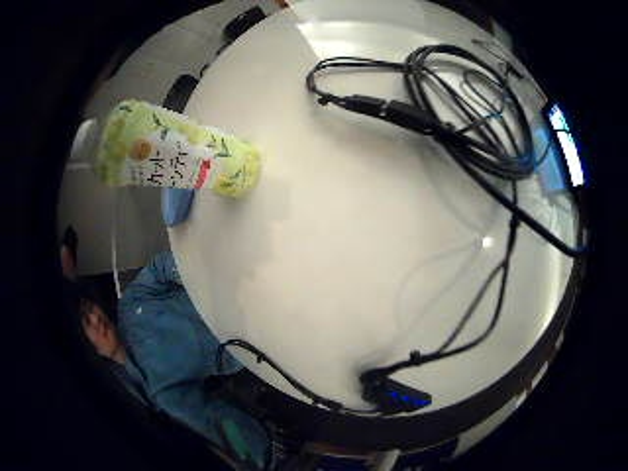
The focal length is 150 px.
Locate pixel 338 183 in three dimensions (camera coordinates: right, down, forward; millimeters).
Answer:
(17, -37, 123)

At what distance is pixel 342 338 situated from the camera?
0.408ft

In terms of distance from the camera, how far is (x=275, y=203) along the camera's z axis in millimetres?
149

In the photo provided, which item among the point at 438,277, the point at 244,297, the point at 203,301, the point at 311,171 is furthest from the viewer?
the point at 203,301

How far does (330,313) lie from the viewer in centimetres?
12.9

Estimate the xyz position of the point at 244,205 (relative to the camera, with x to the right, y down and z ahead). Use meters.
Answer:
(-0.090, -0.027, 0.167)

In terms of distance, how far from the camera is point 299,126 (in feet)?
0.448

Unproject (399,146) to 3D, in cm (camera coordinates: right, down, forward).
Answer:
(6.6, -6.6, 10.2)

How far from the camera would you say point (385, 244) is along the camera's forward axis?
0.110 meters

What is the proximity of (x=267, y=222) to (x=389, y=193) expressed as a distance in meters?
0.121

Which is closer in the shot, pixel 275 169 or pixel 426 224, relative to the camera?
pixel 426 224

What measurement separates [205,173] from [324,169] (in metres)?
0.105

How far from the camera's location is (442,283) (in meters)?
0.091

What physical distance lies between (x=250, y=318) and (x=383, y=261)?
188 millimetres

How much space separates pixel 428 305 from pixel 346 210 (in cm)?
10.8

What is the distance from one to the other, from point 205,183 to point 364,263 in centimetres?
15.5

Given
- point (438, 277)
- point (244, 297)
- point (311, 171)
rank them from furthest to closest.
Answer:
point (244, 297), point (311, 171), point (438, 277)

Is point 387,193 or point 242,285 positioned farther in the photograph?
point 242,285

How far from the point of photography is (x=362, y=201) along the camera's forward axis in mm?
116

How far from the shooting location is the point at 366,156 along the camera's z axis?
11.4 centimetres

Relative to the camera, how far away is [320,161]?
0.129m

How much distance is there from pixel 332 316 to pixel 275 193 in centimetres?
13.6

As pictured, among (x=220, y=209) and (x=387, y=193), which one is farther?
(x=220, y=209)
